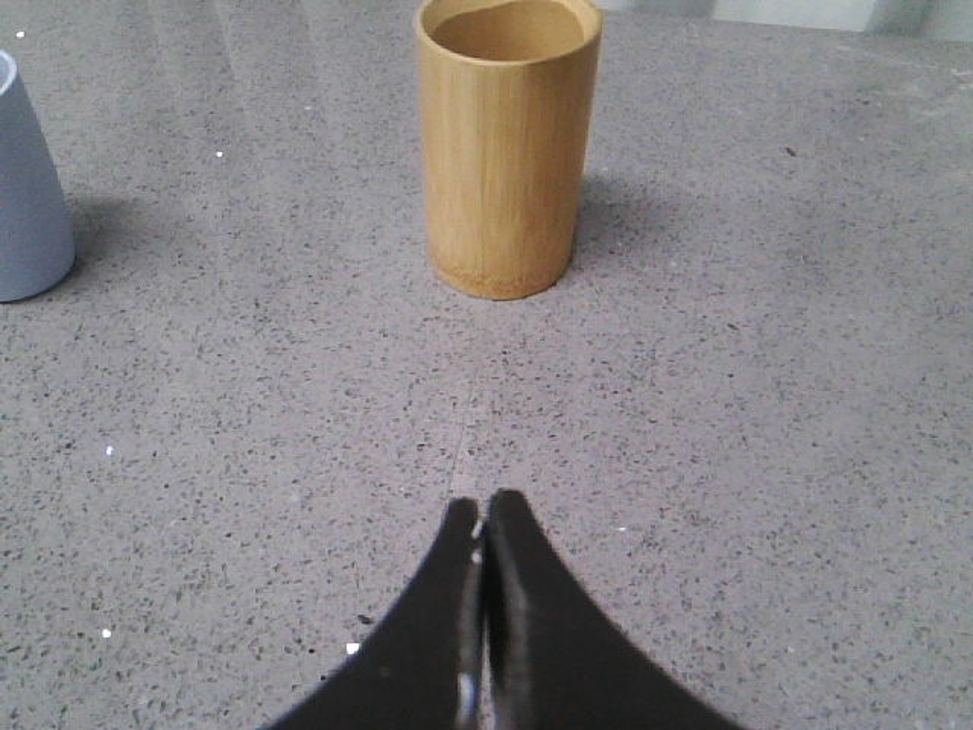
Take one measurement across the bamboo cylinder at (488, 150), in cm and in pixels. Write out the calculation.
Physical size ≈ 7.6 cm
Edge pixels: (421, 150), (586, 150)
Size in the image = 586 − 421 = 165 px
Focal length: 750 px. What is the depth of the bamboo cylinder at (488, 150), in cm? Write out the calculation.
Distance from the camera = focal length × physical size ÷ size in the image = 750 × 7.6 ÷ 165 = 34.5 cm
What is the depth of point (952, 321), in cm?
38.5
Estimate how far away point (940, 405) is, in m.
0.347
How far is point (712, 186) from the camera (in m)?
0.462
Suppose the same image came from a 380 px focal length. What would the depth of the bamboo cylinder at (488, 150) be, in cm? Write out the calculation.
Distance from the camera = focal length × physical size ÷ size in the image = 380 × 7.6 ÷ 165 = 17.5 cm
